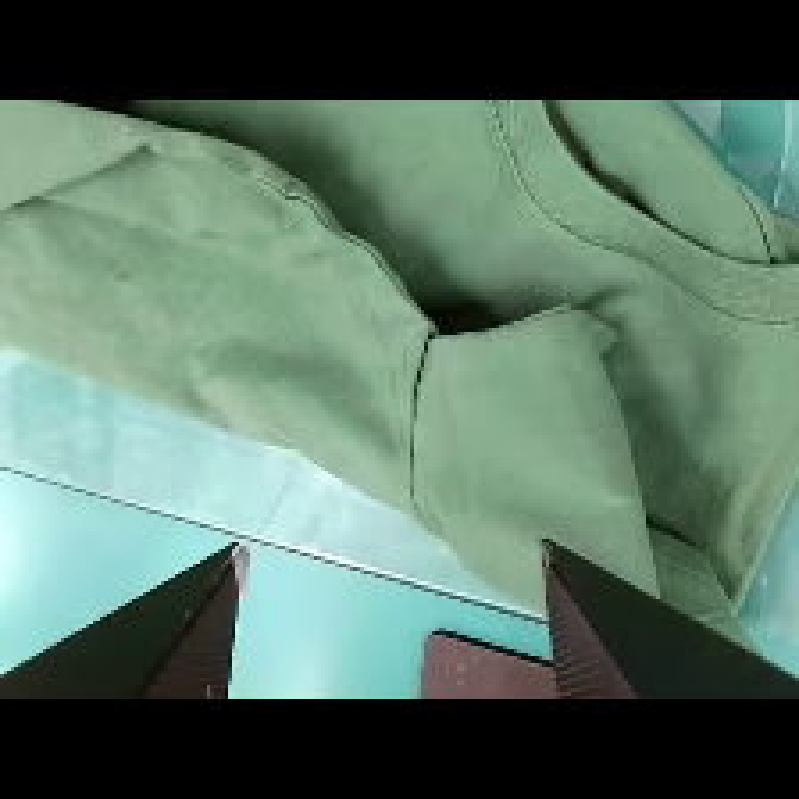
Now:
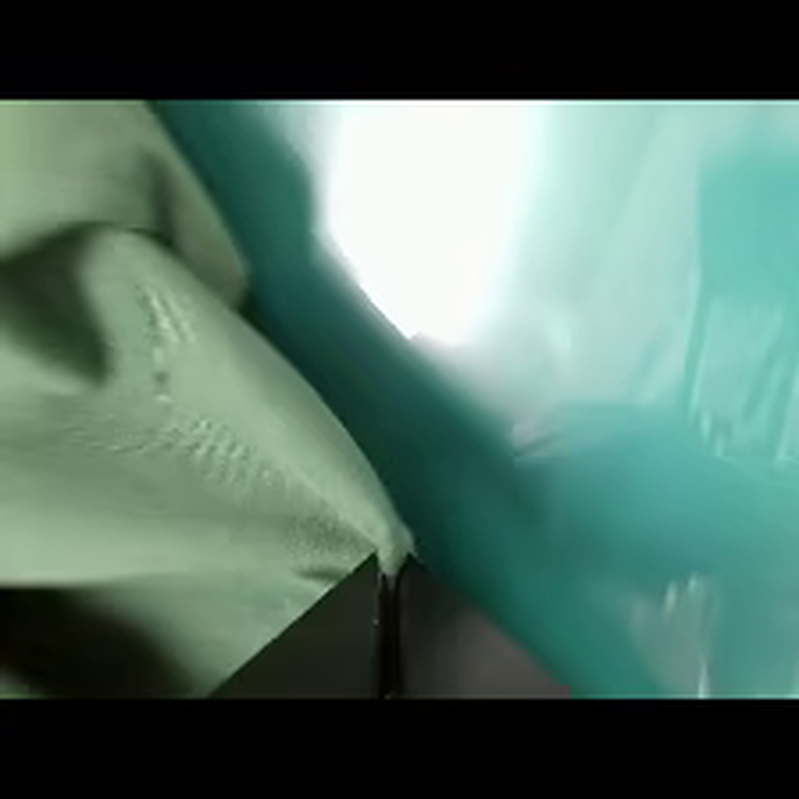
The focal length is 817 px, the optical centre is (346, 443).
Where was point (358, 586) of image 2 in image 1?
on the gripper
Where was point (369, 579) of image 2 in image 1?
on the gripper
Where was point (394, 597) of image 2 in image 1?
on the gripper
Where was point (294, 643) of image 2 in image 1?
on the gripper
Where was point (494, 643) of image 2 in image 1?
on the gripper
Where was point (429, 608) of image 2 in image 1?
on the gripper
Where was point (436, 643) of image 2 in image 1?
on the gripper
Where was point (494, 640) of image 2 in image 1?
on the gripper
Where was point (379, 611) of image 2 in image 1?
on the gripper
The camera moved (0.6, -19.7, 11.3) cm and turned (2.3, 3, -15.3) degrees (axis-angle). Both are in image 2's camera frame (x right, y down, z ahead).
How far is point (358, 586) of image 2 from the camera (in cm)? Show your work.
Match in image 1: it moves with the camera, so can't triangulate
Estimated depth ≈ 14.1 cm
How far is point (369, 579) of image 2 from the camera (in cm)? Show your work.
Match in image 1: it moves with the camera, so can't triangulate
Estimated depth ≈ 14.4 cm
